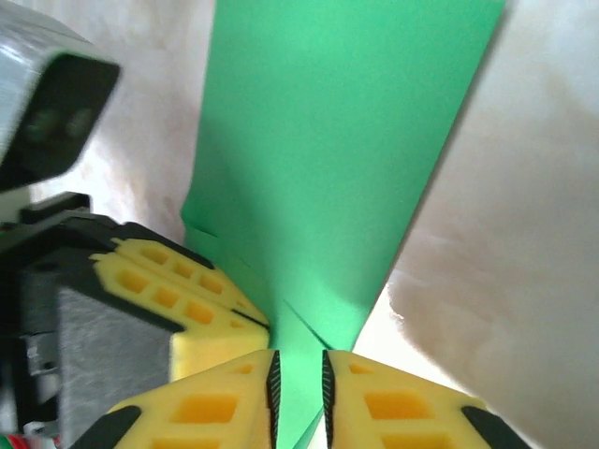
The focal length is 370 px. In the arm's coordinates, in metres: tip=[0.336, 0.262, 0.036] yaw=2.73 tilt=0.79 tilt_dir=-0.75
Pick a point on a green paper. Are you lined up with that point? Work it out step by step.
Green paper: at (333, 97)
Going straight down, the gripper lands at: (358, 333)
Offset right in the image ≈ -0.009 m
Offset up in the image ≈ 0.068 m
Image right, in the arm's axes = (cos(yaw), sin(yaw)) = (cos(2.73), sin(2.73)) = (-0.916, 0.400)
Image up, in the arm's axes = (-sin(yaw), cos(yaw)) = (-0.400, -0.916)
Move = offset right × image right + offset up × image up = -0.009 × (-0.916, 0.400) + 0.068 × (-0.400, -0.916) = (-0.019, -0.066) m
New position = tip + move = (0.336, 0.262) + (-0.019, -0.066) = (0.317, 0.196) m
Length of the move = √((-0.019)² + (-0.066)²) = 0.069 m
Lined up (within 0.02 m)? 0.069 ≥ 0.02, so no
